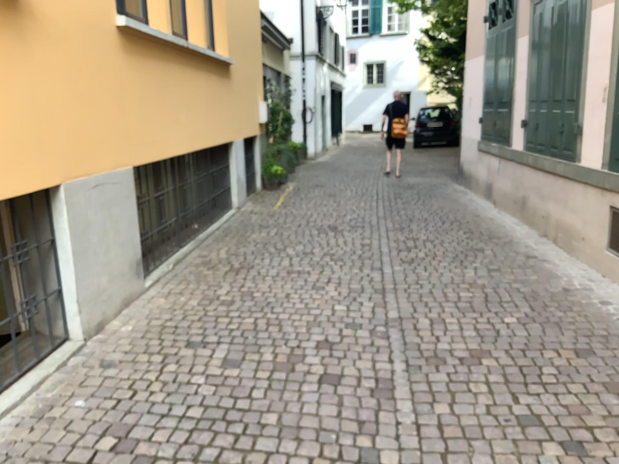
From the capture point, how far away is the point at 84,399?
2.70 metres

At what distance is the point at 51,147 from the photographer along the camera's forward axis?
9.68 feet

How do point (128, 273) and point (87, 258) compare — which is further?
point (128, 273)

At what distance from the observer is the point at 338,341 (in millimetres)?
3375

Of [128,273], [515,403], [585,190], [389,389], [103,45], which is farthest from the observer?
[585,190]

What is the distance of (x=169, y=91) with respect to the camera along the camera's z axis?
15.9ft

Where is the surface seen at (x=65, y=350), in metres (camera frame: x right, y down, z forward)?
(-1.47, 0.73, 3.19)

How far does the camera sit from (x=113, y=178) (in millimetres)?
3674

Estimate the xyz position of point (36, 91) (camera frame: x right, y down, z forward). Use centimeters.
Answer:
(-145, -76, 283)

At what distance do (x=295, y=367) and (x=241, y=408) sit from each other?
19.5 inches

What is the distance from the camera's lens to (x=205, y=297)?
162 inches

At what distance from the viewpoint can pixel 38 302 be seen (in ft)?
10.3

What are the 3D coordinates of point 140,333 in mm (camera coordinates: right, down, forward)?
(-1095, 676, 3475)

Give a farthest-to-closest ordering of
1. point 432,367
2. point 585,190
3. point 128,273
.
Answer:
1. point 585,190
2. point 128,273
3. point 432,367

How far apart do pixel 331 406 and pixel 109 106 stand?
253 cm

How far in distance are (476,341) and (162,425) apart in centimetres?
197

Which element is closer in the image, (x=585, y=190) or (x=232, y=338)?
(x=232, y=338)

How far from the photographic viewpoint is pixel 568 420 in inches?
96.9

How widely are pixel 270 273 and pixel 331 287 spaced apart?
65cm

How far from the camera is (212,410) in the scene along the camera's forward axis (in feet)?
8.54

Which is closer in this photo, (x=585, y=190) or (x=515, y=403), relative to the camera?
(x=515, y=403)

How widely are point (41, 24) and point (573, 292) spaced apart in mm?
4086

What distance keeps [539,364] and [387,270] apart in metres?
1.92
